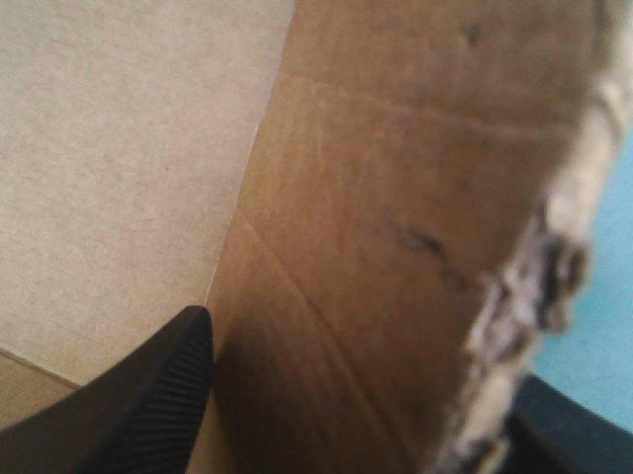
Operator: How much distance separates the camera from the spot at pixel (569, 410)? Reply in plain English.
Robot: 78 mm.
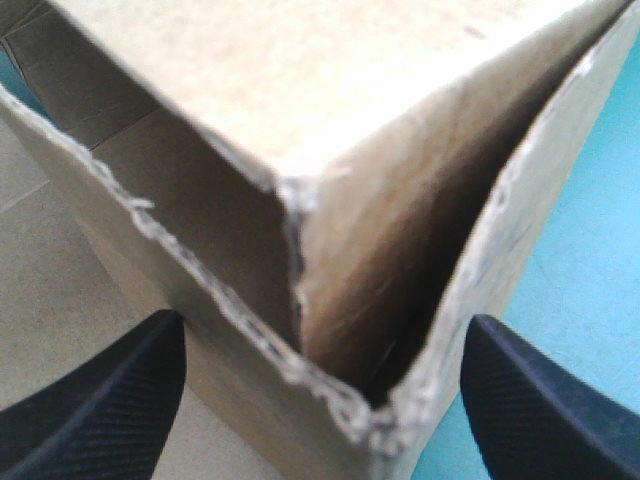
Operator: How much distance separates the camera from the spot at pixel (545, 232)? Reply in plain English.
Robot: 267 mm.
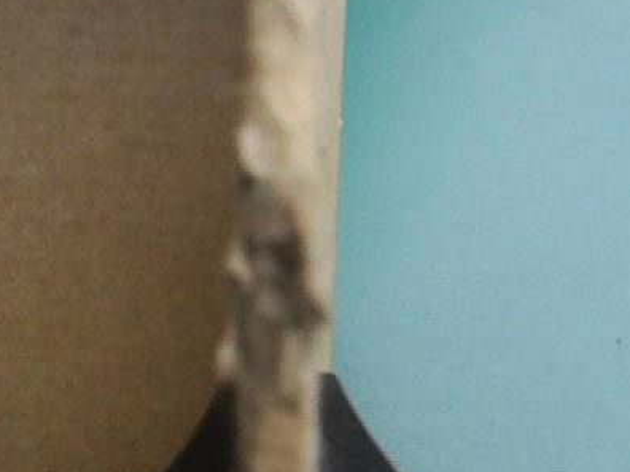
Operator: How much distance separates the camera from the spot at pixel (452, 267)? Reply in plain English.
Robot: 391 mm.
